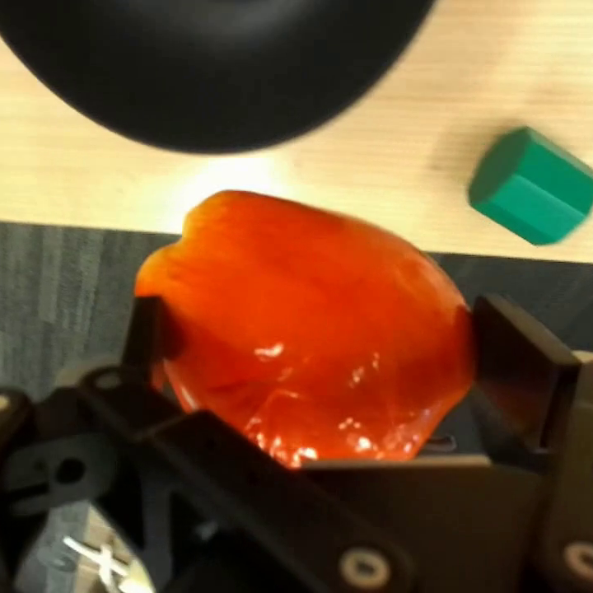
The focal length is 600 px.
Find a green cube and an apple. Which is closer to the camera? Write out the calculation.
Green cube: pixel (537, 189), depth ≈ 25.6 cm
Apple: pixel (304, 321), depth ≈ 13.6 cm
Compare the depths: 13.6 < 25.6
Closer: apple
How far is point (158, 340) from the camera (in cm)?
14.2
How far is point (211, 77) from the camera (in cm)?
27.6
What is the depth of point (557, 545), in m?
0.069
